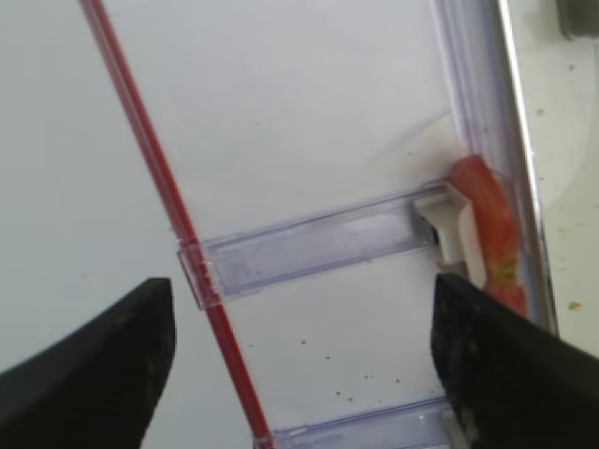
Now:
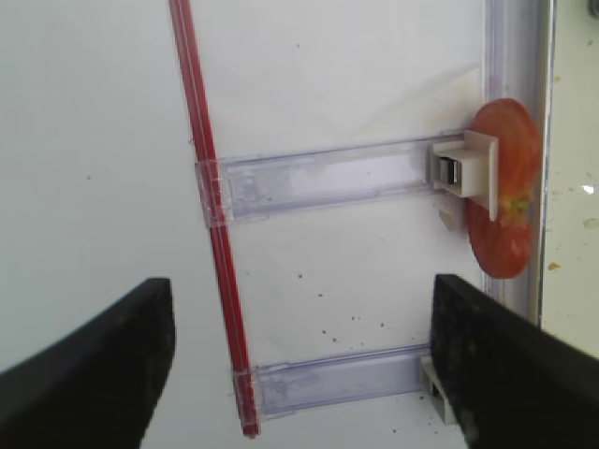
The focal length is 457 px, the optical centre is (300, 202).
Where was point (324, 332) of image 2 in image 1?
[338, 393]
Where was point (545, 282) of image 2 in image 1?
[568, 321]
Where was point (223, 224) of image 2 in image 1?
[217, 303]
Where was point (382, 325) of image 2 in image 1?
[397, 380]
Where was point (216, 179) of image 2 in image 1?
[202, 262]
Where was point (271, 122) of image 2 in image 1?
[246, 201]
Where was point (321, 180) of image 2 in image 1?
[306, 248]
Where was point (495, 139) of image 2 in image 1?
[469, 202]
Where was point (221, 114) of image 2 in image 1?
[195, 202]
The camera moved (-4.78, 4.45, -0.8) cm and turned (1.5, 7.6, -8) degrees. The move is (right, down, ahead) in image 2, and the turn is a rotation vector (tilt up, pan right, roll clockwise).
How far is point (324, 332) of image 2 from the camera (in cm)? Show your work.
Match in image 1: (338, 393)
Lens distortion: small
Corrected for the turn = (338, 393) rotated by (-1.5, -7.6, 8) degrees = (249, 407)
Shift in x = 249 − 324 = -75 px
Pixels from centre = 249 − 300 = -51 px
Depth = (focal length × move right − pixels from centre × move ahead) / shift = (457 × (-4.78) − (-51) × (-0.8)) / (-75) = (-2184.46 − 40.8) / (-75) = -2225.26 / (-75) = 29.7 cm
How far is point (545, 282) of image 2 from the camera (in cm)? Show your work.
Match in image 1: (568, 321)
Lens distortion: small
Corrected for the turn = (568, 321) rotated by (-1.5, -7.6, 8) degrees = (476, 356)
Shift in y = 356 − 282 = 74 px
Pixels from centre = 356 − 202 = 154 px
Depth = (focal length × move down − pixels from centre × move ahead) / shift = (457 × 4.45 − 154 × (-0.8)) / 74 = (2033.65 − (-123.2)) / 74 = 2156.85 / 74 = 29.1 cm
